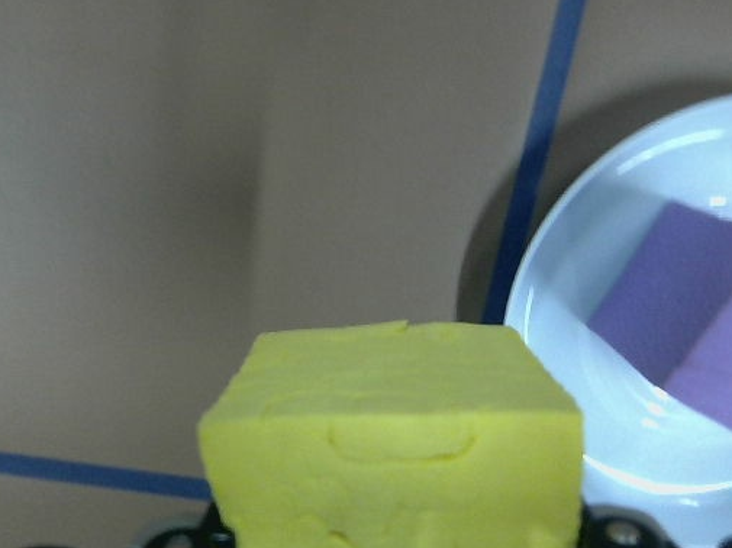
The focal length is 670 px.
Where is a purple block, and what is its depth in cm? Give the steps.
Position in the image: (690, 263)
Endpoints: (624, 355), (720, 219)
Size in pixels = sqrt((720 - 624)^2 + (355 - 219)^2) = 166 px
True size ≈ 6.0 cm
Depth = focal length * true size / size in pixels = 670 * 6.0 / 166 = 24.2 cm
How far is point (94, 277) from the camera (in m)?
0.26
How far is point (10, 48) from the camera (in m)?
0.24
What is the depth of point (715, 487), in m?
0.29
